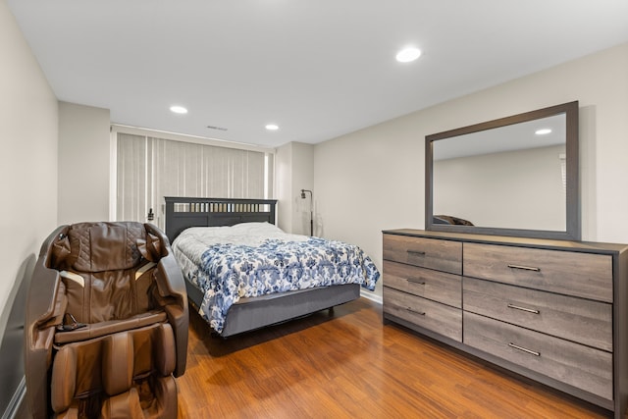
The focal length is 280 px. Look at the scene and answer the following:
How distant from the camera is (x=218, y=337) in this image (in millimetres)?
2617

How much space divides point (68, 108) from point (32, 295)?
8.32ft

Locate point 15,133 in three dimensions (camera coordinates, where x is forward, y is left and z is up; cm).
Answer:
(169, 180, 45)

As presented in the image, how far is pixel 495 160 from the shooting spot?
2.52 metres

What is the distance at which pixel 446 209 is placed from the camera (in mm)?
2893

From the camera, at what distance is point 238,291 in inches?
90.6

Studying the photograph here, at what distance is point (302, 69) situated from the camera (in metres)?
2.28

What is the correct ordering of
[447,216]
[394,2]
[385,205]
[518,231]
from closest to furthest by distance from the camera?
[394,2], [518,231], [447,216], [385,205]

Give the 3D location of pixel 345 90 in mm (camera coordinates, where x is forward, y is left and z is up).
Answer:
(2693, -306, 1141)

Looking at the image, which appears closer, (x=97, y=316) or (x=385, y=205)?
(x=97, y=316)

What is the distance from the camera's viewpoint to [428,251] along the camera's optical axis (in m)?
2.53

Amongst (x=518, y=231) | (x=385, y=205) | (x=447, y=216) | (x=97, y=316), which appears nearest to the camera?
(x=97, y=316)

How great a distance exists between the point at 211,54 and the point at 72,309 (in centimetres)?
200

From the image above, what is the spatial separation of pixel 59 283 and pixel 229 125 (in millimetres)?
2710

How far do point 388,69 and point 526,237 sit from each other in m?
1.77

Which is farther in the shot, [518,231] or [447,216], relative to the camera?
[447,216]

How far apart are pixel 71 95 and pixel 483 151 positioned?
4071 millimetres

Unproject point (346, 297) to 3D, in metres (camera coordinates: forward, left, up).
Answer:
(3.15, -0.37, -0.99)

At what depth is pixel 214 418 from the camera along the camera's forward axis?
162 centimetres

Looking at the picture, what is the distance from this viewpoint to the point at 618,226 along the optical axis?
6.27 ft

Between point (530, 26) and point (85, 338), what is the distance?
313 cm

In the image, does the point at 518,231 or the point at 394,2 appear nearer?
the point at 394,2

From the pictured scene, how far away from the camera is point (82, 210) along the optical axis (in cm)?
304
